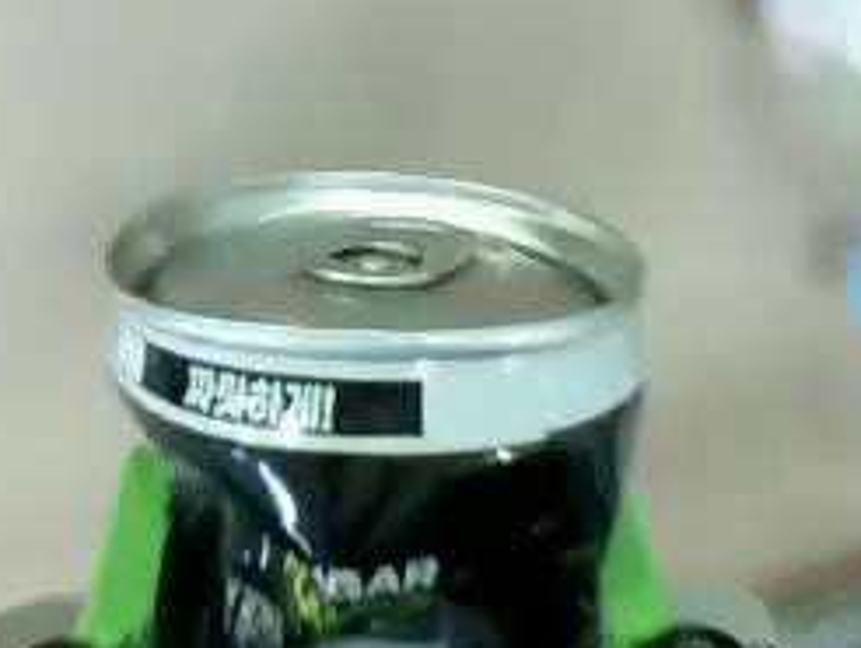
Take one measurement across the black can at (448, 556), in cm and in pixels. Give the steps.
True span: about 4.4 cm
Edge pixels: (169, 556), (600, 556)
Apparent span = 600 - 169 = 431 px
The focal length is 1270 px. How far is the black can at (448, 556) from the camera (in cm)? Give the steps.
Distance = focal length * true span / apparent span = 1270 * 4.4 / 431 = 13.0 cm
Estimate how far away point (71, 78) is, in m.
0.264
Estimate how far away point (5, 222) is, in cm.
27.0
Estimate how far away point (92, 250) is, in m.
0.271
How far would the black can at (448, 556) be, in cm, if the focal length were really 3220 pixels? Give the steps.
Distance = focal length * true span / apparent span = 3220 * 4.4 / 431 = 32.9 cm
